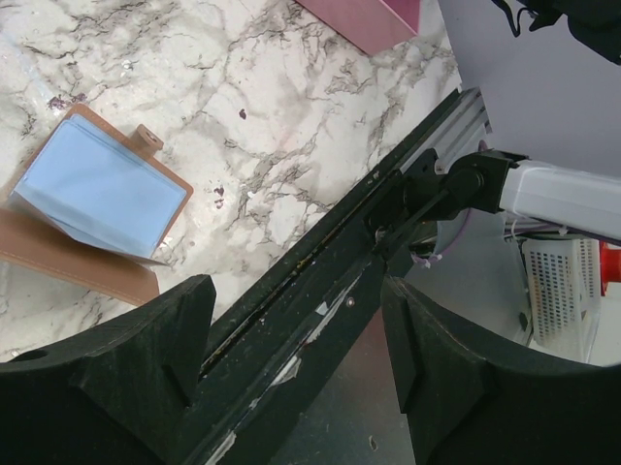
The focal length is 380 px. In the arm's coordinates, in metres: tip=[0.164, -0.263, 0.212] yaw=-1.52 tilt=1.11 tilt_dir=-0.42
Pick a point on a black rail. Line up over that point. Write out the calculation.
Black rail: at (320, 281)
Going straight down, the gripper lands at: (144, 272)
Gap right in the image ≈ 0.205 m
Gap up in the image ≈ -0.016 m
Image right, in the arm's axes = (cos(yaw), sin(yaw)) = (cos(-1.52), sin(-1.52)) = (0.051, -0.999)
Image up, in the arm's axes = (-sin(yaw), cos(yaw)) = (0.999, 0.051)
Move = gap right · image right + gap up · image up = 0.205 · (0.051, -0.999) + (-0.016) · (0.999, 0.051) = (-0.006, -0.206) m
New position = tip + move = (0.164, -0.263) + (-0.006, -0.206) = (0.158, -0.469) m
Distance to move = √((-0.006)² + (-0.206)²) = 0.206 m
Already lined up (within 0.02 m)? 0.206 ≥ 0.02, so no
